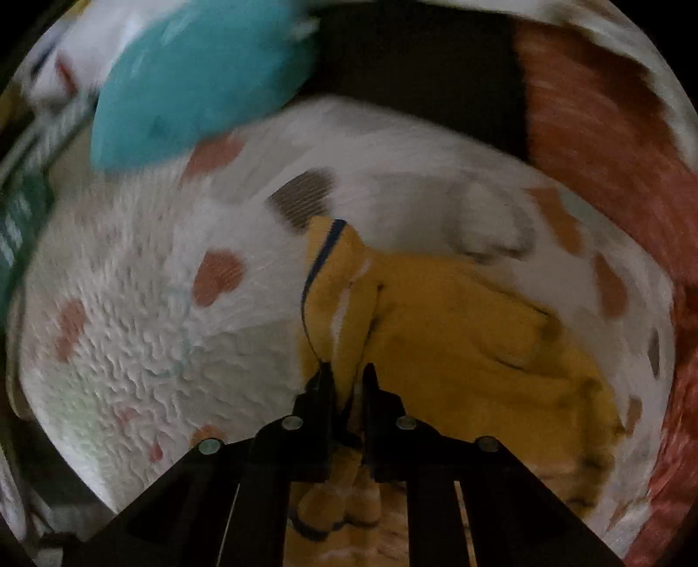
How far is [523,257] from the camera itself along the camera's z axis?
0.747 ft

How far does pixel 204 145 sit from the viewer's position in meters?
0.28

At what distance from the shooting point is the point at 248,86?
0.760 feet

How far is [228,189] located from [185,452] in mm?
270

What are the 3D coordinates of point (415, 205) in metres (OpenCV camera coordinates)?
(0.069, -0.093, 0.247)

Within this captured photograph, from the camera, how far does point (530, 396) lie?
149 mm

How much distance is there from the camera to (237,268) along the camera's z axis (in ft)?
0.77

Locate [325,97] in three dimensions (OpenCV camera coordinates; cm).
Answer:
(-2.9, -30.1, 31.5)

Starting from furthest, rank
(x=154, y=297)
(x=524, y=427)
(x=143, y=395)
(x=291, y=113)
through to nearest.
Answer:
1. (x=291, y=113)
2. (x=154, y=297)
3. (x=143, y=395)
4. (x=524, y=427)

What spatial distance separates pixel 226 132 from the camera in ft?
0.94

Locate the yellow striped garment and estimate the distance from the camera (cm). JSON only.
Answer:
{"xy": [436, 314], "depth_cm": 15.4}

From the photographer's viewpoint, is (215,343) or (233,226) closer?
(215,343)

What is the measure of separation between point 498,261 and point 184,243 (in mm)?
319

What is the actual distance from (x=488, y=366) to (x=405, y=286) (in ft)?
0.25

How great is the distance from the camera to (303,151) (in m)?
0.27

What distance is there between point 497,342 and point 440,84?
0.32 metres

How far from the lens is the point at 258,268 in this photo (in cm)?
23.3

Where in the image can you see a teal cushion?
(196, 87)

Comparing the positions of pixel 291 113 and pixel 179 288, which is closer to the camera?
pixel 179 288

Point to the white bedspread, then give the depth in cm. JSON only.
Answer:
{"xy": [131, 332], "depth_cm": 21.4}
